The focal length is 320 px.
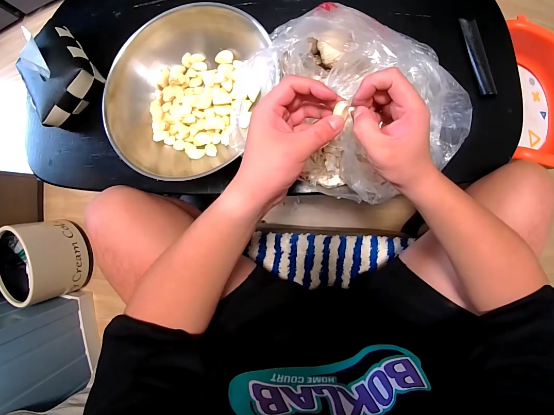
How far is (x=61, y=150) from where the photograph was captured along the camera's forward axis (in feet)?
1.59

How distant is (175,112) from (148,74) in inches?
2.99

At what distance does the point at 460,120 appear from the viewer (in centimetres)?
34.9

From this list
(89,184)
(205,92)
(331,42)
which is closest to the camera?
(331,42)

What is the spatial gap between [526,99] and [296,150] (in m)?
0.73

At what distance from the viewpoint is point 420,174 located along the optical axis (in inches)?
10.77

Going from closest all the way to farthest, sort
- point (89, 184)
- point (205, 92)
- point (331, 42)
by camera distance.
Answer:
point (331, 42), point (205, 92), point (89, 184)

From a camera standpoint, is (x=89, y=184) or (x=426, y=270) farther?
(x=89, y=184)

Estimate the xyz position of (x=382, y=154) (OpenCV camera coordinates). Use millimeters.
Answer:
(92, -46, 264)

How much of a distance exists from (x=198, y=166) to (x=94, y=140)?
0.705 ft

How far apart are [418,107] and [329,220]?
624 mm

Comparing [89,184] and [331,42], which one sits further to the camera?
[89,184]

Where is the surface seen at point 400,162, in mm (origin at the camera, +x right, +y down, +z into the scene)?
(110, -39, 265)

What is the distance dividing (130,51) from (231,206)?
0.29 metres

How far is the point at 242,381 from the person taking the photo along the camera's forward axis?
0.850 ft

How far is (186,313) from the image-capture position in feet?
1.04

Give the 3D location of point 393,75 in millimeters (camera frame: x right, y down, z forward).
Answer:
(96, -110, 235)

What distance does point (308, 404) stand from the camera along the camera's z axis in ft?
0.78

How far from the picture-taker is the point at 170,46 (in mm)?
422

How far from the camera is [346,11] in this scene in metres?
0.36

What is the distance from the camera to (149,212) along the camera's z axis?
0.38 m

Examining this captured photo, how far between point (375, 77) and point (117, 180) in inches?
16.22
